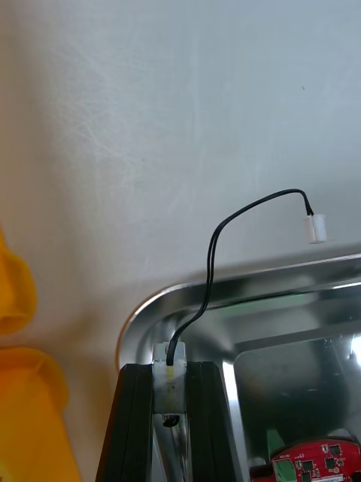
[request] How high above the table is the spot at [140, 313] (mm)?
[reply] about 31 mm
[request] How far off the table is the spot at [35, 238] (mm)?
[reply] about 0 mm
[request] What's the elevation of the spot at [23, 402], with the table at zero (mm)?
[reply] about 36 mm
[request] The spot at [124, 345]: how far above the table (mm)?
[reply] about 32 mm
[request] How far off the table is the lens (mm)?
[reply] about 155 mm
